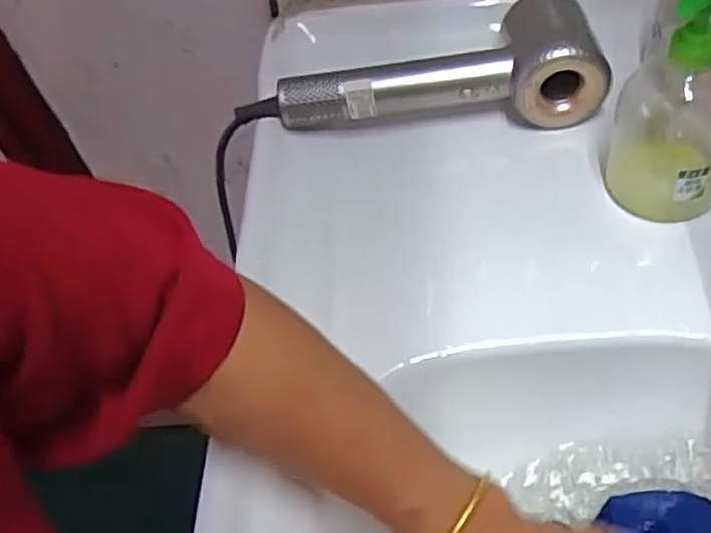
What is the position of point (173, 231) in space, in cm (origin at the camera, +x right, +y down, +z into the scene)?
(-7.8, -1.6, 34.5)

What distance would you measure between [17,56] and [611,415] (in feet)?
2.108

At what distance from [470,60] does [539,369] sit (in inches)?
9.68

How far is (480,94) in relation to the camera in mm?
571

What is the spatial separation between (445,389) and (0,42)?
21.69 inches

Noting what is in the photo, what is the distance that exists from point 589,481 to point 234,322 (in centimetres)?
29.1

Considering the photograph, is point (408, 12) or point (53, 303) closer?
point (53, 303)

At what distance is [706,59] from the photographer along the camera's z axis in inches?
16.71

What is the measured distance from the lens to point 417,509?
35.4cm

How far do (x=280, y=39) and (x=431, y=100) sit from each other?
0.165 metres

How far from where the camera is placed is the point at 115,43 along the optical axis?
741mm

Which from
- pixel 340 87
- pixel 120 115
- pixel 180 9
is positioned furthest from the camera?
pixel 120 115

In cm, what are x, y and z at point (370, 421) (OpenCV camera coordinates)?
(1.0, 7.5, 36.0)

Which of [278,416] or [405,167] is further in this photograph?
[405,167]

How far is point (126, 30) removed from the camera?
0.732m

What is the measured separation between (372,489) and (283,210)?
38.5 cm

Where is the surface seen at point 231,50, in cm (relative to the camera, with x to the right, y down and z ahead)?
(-11.3, -20.8, 73.6)

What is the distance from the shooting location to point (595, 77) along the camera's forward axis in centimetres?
54.3

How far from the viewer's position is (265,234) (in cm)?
71.8

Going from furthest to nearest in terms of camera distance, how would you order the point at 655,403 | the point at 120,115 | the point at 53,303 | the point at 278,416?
the point at 120,115
the point at 655,403
the point at 278,416
the point at 53,303

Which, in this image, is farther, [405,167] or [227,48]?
[227,48]

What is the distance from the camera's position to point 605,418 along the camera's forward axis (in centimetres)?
48.8

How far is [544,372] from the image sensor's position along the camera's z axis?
48.3 centimetres
